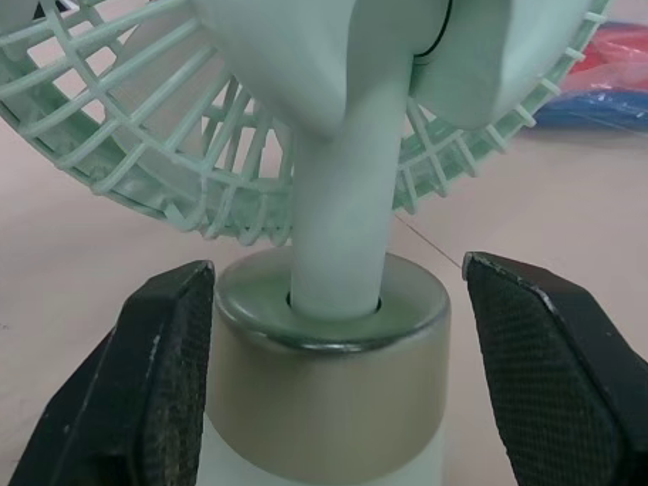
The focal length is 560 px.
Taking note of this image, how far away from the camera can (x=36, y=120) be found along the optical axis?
0.298ft

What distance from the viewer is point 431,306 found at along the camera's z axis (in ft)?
0.395

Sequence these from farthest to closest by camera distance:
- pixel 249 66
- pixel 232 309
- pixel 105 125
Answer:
pixel 232 309 → pixel 105 125 → pixel 249 66

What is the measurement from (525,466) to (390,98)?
0.187 feet

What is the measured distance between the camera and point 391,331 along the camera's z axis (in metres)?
0.111

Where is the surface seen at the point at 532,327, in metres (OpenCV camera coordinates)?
(0.028, 0.012, 0.078)

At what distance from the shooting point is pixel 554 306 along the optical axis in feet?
0.246

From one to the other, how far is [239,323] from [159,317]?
3.8cm

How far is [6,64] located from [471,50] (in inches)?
2.87

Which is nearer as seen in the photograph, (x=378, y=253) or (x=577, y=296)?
(x=577, y=296)

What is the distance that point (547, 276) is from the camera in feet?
0.278

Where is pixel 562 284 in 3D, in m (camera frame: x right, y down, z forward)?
(0.034, 0.006, 0.080)

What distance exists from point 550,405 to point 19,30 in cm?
9.3

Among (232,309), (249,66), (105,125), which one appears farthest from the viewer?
(232,309)

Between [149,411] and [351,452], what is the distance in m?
0.064

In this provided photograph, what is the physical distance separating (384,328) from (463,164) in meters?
0.043

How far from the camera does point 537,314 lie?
0.076m

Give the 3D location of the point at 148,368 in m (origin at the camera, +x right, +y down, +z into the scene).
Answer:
(-0.021, 0.015, 0.065)

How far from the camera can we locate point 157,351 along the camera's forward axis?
0.067 m

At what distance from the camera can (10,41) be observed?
0.083 m

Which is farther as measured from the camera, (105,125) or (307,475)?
(307,475)

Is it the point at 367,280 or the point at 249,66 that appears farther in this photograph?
the point at 367,280

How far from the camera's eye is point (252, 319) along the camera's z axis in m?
0.111
